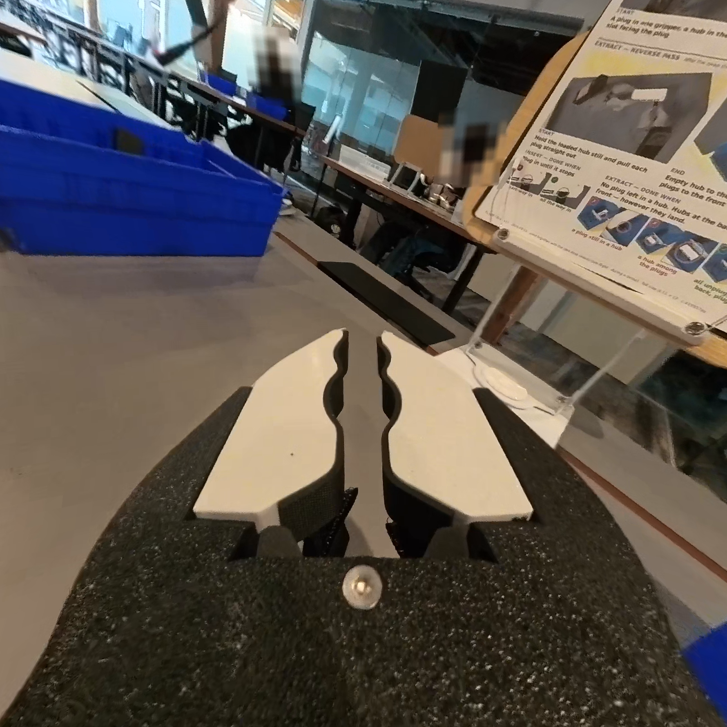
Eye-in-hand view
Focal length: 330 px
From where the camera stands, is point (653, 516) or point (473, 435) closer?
point (473, 435)
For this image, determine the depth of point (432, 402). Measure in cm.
8.9 cm
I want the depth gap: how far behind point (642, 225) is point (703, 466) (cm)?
188.9 cm
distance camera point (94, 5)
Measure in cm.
422.4 cm
